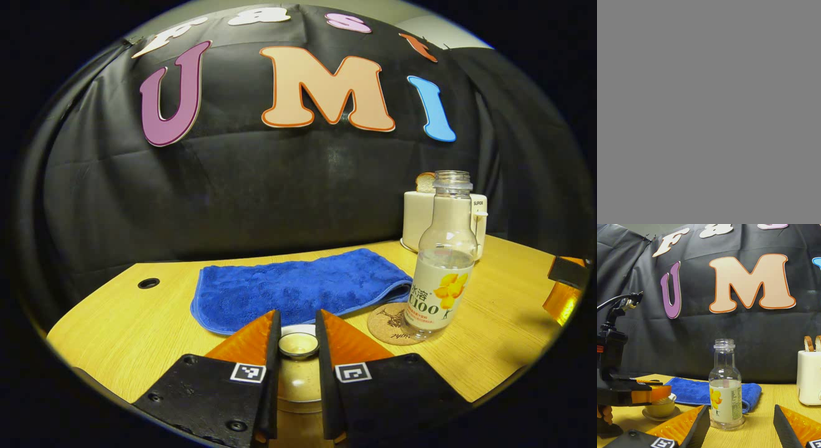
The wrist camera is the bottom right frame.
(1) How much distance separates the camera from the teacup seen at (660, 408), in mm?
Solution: about 262 mm
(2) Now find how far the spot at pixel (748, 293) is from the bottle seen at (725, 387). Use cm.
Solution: about 46.0 cm
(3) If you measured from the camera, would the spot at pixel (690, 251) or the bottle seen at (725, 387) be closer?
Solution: the bottle seen at (725, 387)
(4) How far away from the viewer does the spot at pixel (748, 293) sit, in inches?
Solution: about 21.8 in
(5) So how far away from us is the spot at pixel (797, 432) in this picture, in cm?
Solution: about 6.9 cm
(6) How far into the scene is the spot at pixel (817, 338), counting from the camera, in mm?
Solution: about 354 mm
